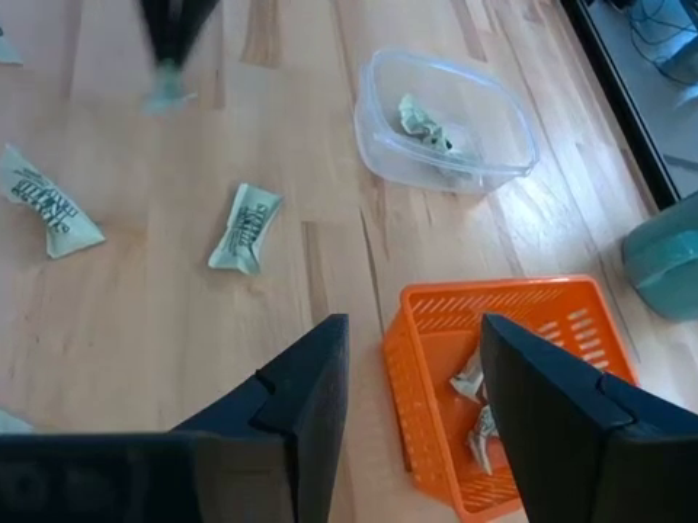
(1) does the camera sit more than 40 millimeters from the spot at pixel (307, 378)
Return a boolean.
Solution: True
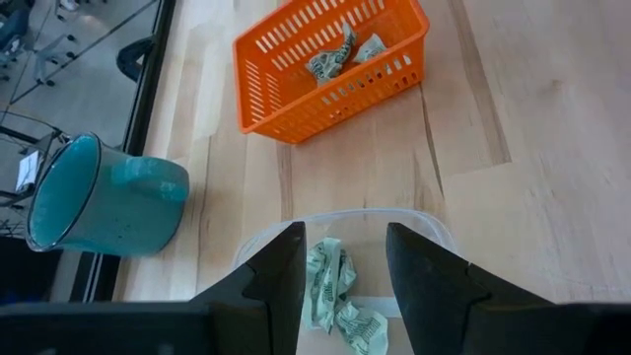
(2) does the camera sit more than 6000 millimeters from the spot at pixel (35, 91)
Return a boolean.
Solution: False
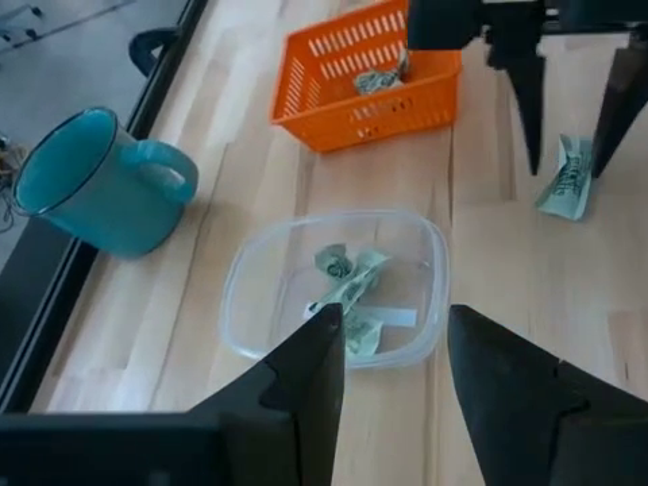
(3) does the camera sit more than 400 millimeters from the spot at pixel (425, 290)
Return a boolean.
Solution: False
